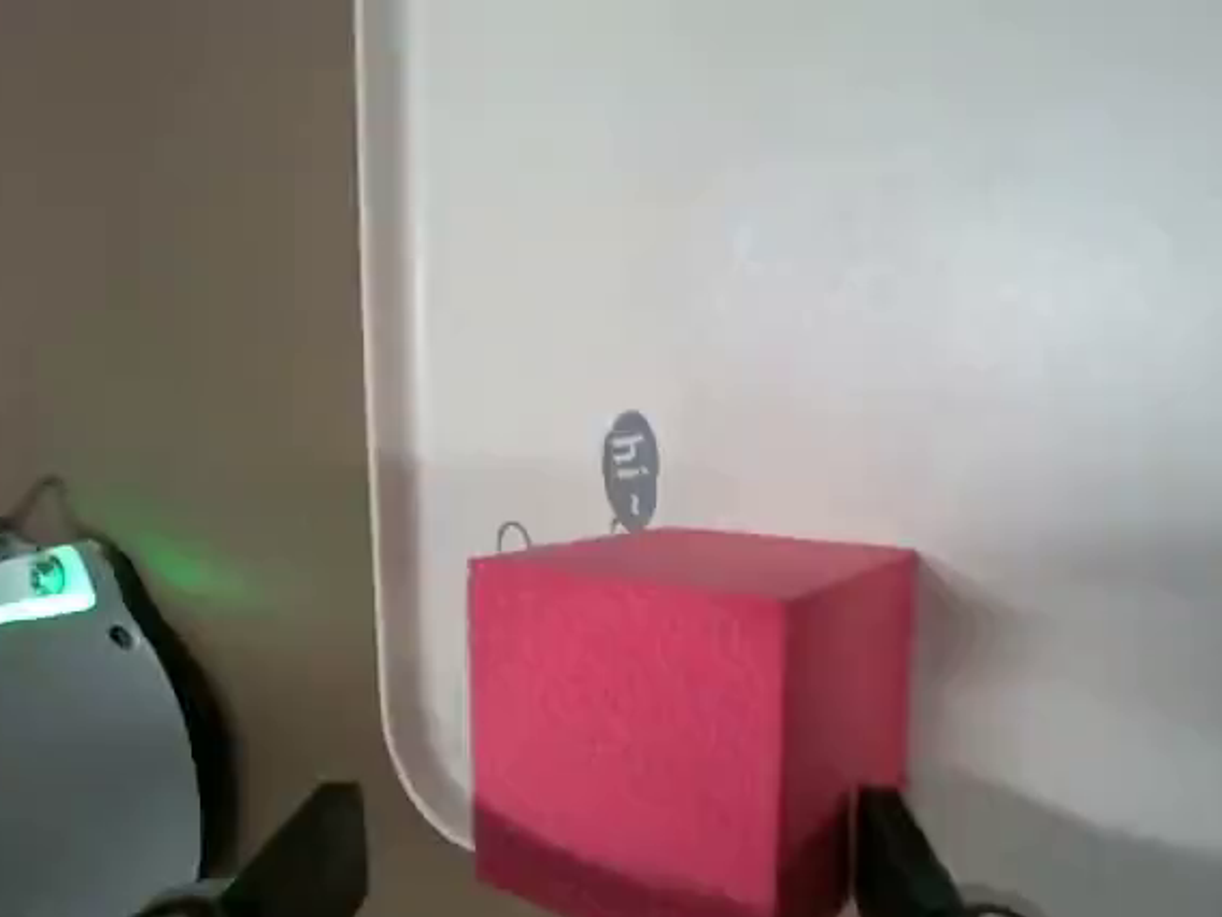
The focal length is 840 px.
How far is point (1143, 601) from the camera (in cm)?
14.4
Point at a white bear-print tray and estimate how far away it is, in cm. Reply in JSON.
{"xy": [969, 285], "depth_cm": 15.4}
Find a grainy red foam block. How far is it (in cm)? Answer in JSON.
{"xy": [687, 694], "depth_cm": 12.4}
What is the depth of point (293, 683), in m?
0.28
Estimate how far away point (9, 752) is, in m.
0.28
